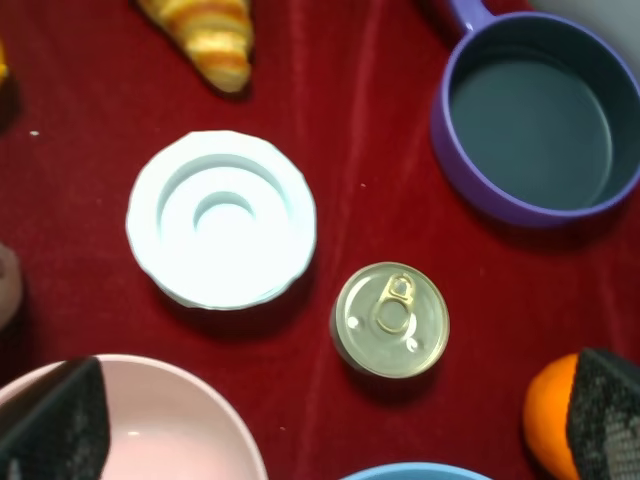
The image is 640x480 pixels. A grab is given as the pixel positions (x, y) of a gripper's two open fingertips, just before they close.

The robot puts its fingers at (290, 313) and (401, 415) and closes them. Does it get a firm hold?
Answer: No

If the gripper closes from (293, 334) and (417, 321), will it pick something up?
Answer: No

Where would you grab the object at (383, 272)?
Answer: [[353, 257], [410, 393]]

